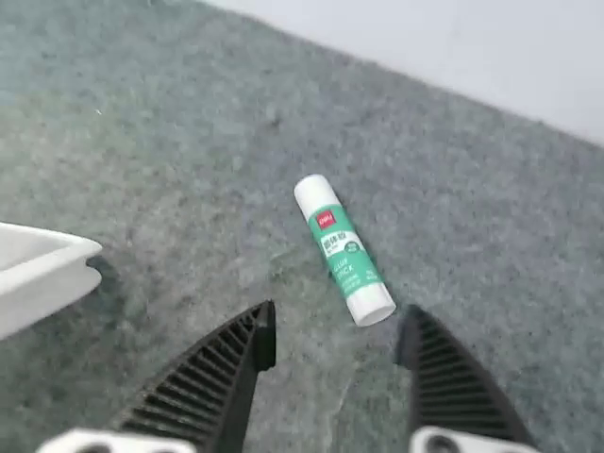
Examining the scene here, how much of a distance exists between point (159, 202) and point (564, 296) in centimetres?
22.4

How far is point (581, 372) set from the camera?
199 millimetres

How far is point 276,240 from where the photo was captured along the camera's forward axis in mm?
230

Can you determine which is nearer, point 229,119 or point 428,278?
point 428,278

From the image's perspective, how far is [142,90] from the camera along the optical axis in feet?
0.980

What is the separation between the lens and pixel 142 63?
31.8 centimetres

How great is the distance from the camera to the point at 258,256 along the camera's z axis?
22.3cm

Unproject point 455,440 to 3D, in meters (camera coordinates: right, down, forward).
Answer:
(0.025, 0.037, 0.074)

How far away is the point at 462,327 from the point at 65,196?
0.225 m

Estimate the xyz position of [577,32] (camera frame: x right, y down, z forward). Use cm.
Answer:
(16.2, -11.8, 25.8)

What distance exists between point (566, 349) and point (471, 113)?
17.2 centimetres

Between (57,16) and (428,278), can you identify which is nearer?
(428,278)

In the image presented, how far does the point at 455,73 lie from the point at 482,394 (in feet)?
0.915

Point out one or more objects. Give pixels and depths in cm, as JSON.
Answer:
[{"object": "green-and-white cylindrical glue stick", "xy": [344, 249], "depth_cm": 20.6}, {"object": "grey table", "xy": [528, 237], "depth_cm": 24.3}]

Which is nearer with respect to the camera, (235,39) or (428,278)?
(428,278)

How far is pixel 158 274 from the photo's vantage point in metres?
0.213

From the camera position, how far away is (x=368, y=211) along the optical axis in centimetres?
24.6

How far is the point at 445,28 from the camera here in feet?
0.978
